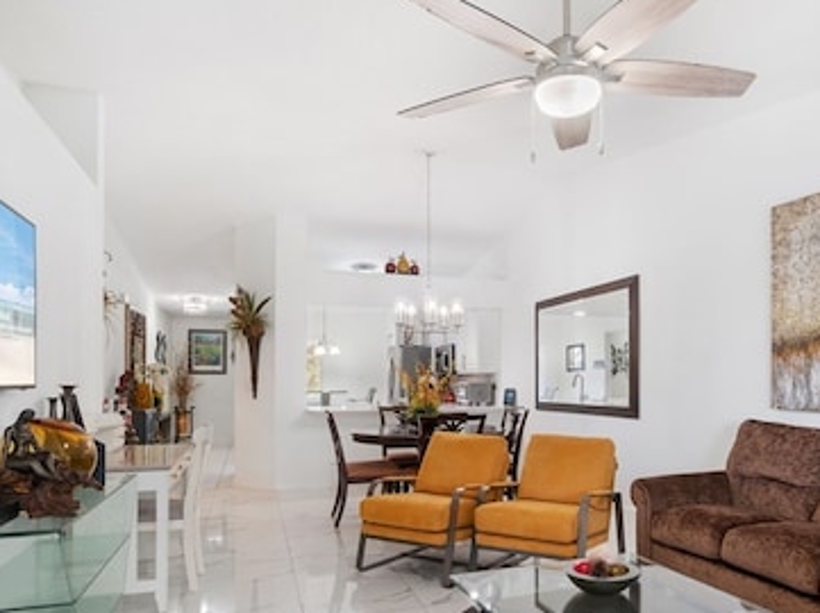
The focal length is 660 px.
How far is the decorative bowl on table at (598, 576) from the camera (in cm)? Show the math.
Edge pixels: (567, 570), (636, 579)
Real size ≈ 27.1 cm
Size in the image = √((636 − 567)² + (579 − 570)²) = 70 px
Distance = focal length × real size ÷ size in the image = 660 × 27.1 ÷ 70 = 255.5 cm
